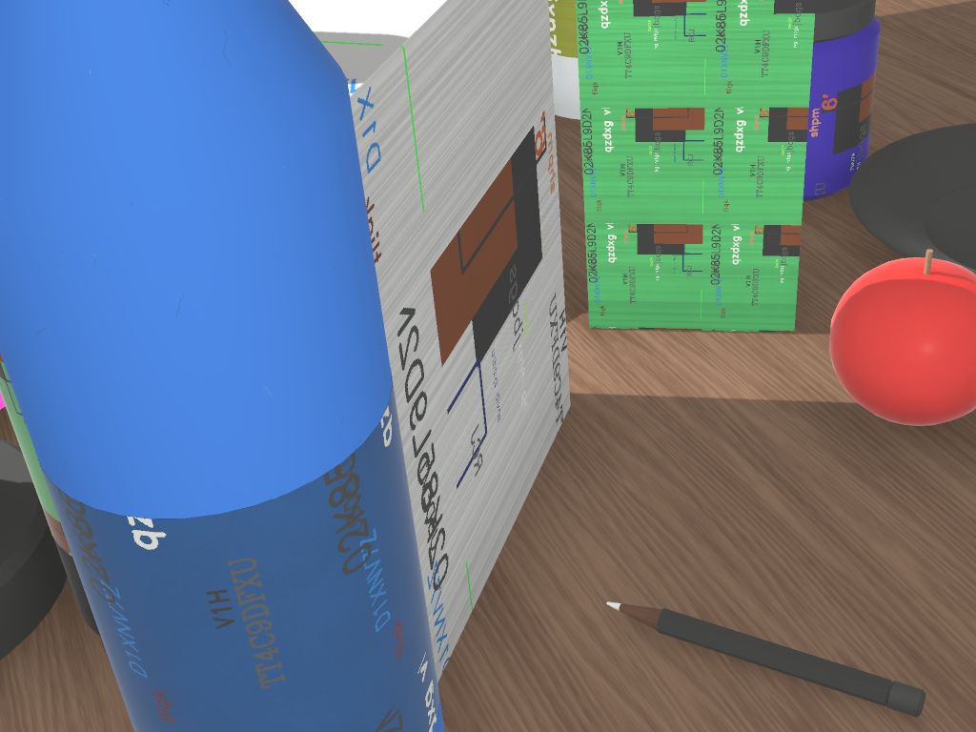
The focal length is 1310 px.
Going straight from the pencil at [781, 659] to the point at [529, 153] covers 19.4 centimetres.
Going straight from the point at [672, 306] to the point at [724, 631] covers 19.7 centimetres.
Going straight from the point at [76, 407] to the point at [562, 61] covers 56.6 centimetres.
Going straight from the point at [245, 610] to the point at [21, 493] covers 22.2 centimetres.
